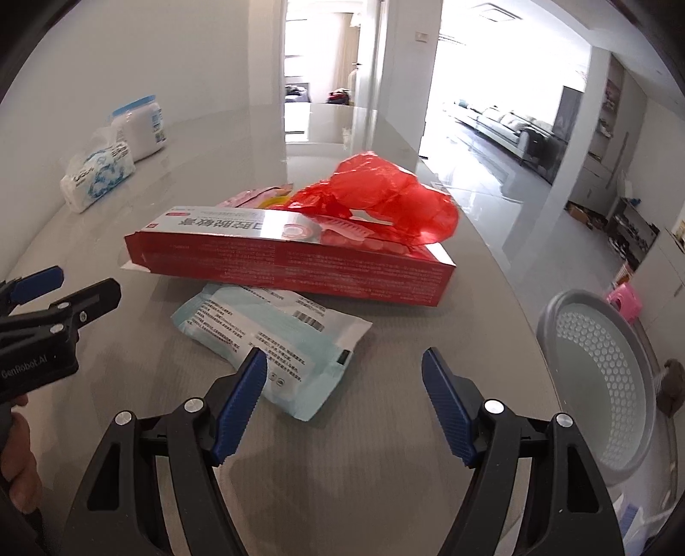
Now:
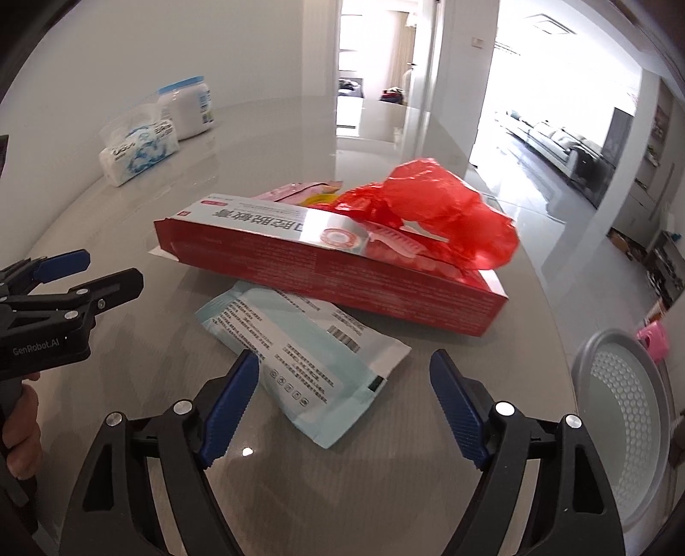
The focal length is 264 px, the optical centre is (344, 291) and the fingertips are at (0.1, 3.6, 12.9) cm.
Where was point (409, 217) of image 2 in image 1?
[355, 206]
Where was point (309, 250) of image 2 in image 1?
[267, 244]
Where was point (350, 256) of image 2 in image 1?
[304, 245]
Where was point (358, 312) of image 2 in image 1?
[319, 296]
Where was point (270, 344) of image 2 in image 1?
[242, 334]
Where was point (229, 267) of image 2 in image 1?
[198, 271]
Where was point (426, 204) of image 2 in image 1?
[368, 191]
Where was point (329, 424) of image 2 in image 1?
[306, 399]
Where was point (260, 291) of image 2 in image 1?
[228, 289]
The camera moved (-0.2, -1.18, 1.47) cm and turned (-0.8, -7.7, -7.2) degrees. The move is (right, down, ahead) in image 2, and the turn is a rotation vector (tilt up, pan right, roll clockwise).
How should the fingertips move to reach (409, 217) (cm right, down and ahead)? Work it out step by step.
Same point in image 1: (355, 206)
Lens distortion: small
Without the rotation = (355, 206) rotated by (0.8, 7.7, 7.2) degrees = (402, 205)
Parallax in y = 205 - 217 = -12 px
Pixels from centre = 205 - 291 = -86 px
Depth = (focal length * move down - pixels from centre * move ahead) / parallax = (264 * (-1.18) - (-86) * 1.47) / (-12) = (-311.52 - (-126.42)) / (-12) = -185.1 / (-12) = 15.4 cm
Right of the camera: about 4.0 cm
Down from the camera: about -4.6 cm
Offset = (right, down, depth) - fingertips = (4.0, -4.6, 15.4) - (0.1, 3.6, 12.9) = (3.9, -8.2, 2.5) cm
Would closing now pinch that exact spot? no
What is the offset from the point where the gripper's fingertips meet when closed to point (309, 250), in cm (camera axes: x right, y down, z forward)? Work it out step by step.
Same point in image 1: (267, 244)
Lens distortion: too large to triangulate
Estimated depth: about 13.5 cm
Right of the camera = (x - centre x) * depth / focal length = (309 - 344) * 13.5 / 264 = -1.8 cm
Down from the camera = (y - centre y) * depth / focal length = (250 - 291) * 13.5 / 264 = -2.1 cm
Offset = (right, down, depth) - fingertips = (-1.8, -2.1, 13.5) - (0.1, 3.6, 12.9) = (-1.9, -5.7, 0.6) cm
Would closing now pinch that exact spot? no
